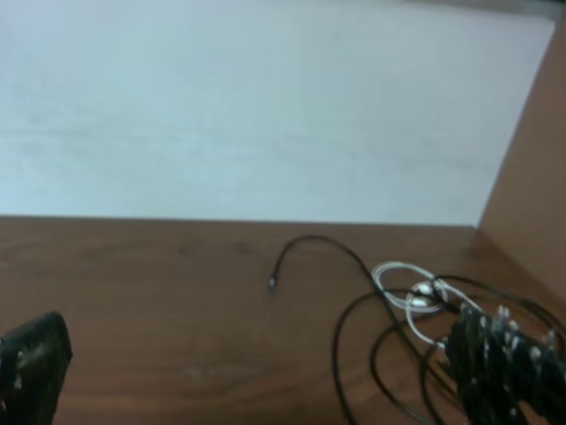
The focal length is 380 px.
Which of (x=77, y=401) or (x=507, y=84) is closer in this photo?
(x=77, y=401)

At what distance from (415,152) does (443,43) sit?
17.4 cm

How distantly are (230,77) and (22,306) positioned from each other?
0.405 metres

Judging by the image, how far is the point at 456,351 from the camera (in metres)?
0.092

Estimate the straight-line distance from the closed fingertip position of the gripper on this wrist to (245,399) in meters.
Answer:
0.315

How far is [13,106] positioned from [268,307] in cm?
45.4

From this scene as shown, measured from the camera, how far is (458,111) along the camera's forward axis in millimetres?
653

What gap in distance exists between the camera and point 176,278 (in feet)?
1.684

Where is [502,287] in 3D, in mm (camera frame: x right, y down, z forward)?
(329, 113, 603)

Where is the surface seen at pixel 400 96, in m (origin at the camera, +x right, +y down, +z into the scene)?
(0.183, -0.183, 0.620)

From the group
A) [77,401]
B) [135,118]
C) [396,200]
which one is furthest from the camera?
[396,200]

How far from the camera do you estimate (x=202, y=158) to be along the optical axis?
0.602m

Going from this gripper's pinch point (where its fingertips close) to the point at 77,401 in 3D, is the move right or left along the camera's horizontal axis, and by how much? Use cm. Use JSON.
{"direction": "left", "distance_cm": 18.3}

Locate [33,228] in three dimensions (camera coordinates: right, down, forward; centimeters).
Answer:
(-38.9, 2.5, 56.2)

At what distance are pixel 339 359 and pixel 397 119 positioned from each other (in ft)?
1.298

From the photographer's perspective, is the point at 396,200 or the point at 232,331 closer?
the point at 232,331

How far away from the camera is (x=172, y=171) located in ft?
1.977

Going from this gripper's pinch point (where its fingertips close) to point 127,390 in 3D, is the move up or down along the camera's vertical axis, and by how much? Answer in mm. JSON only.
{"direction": "down", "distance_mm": 138}

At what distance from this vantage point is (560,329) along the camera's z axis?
53.6cm

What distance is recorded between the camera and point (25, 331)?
7.9 centimetres

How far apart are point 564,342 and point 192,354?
46.4 cm

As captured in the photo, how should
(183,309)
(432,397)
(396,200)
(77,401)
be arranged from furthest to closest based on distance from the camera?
(396,200) > (183,309) > (432,397) > (77,401)

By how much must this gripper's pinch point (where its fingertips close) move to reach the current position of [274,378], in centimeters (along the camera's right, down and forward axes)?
(-0.1, 13.8, 30.3)

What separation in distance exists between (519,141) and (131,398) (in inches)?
27.78

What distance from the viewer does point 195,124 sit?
574mm

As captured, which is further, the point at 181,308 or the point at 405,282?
the point at 405,282

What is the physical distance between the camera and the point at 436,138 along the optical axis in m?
0.671
